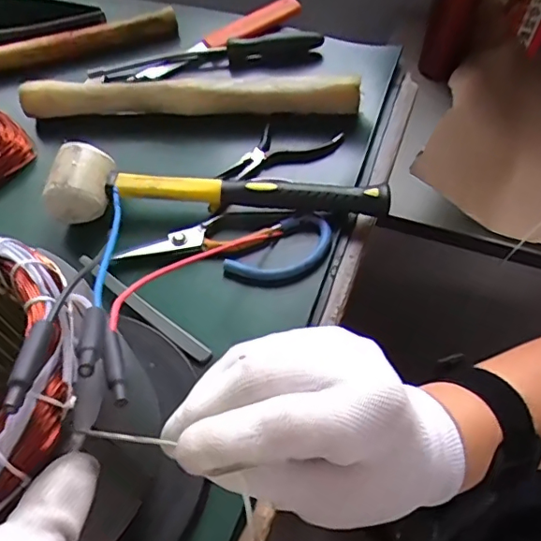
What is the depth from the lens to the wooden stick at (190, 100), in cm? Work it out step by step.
Opposite edges: (19, 98), (360, 94)
Actual size across the line of sight ~ 32.8 cm
Size in pixels = sqrt((360 - 19)**2 + (98 - 94)**2) = 341 px
Focal length ~ 530 px
Depth = focal length * actual size / size in pixels = 530 * 32.8 / 341 = 51.0 cm
